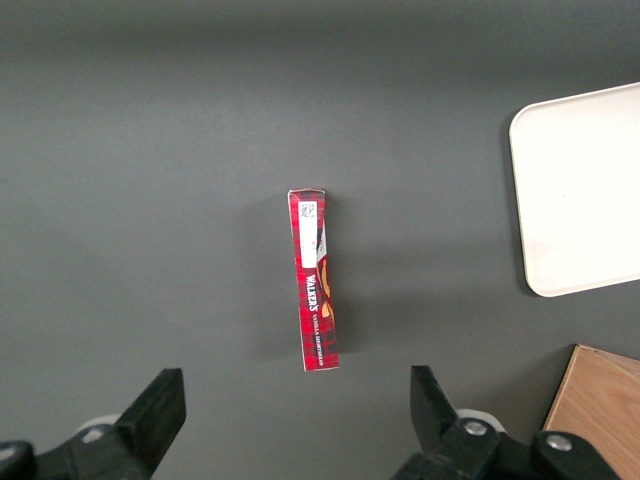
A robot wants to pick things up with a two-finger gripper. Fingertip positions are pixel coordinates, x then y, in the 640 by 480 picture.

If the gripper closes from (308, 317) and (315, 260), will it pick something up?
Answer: No

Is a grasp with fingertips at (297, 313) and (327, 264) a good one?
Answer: No

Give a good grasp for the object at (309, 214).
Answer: [[289, 281], [330, 277]]

